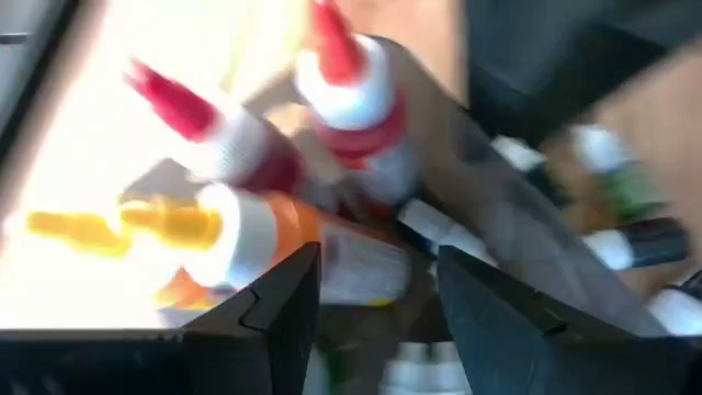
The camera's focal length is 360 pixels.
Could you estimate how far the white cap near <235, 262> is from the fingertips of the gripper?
Right now, the white cap near <235, 262> is 0.044 metres from the gripper tips.

